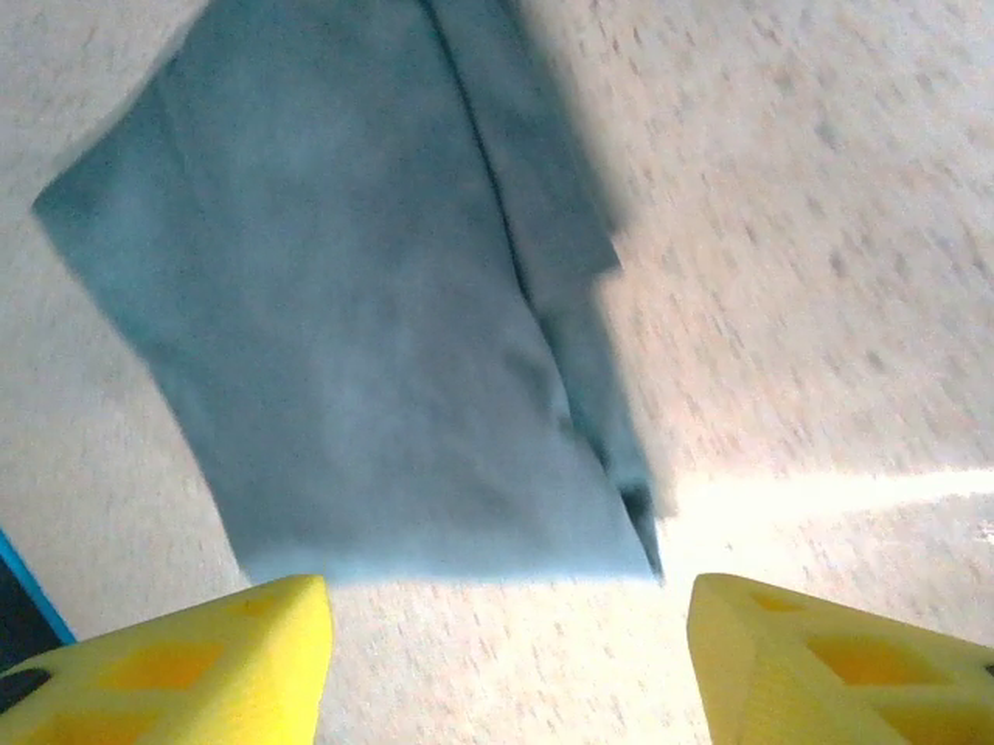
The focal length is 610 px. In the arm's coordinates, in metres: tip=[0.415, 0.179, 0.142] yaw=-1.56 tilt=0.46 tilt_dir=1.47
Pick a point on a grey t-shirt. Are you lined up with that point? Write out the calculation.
Grey t-shirt: pixel (356, 309)
Going straight down, the gripper lands at: (681, 335)
Offset right in the picture ≈ -0.109 m
Offset up in the picture ≈ 0.005 m
Picture right, in the arm's axes = (cos(yaw), sin(yaw)) = (cos(-1.56), sin(-1.56)) = (0.011, -1.000)
Picture up, in the arm's axes = (-sin(yaw), cos(yaw)) = (1.000, 0.011)
Move = offset right * picture right + offset up * picture up = -0.109 * (0.011, -1.000) + 0.005 * (1.000, 0.011) = (0.004, 0.109) m
New position = tip + move = (0.415, 0.179) + (0.004, 0.109) = (0.419, 0.288) m
Length of the move = sqrt(0.004^2 + 0.109^2) = 0.109 m
Lined up (within 0.02 m)? 0.109 >= 0.02, so no
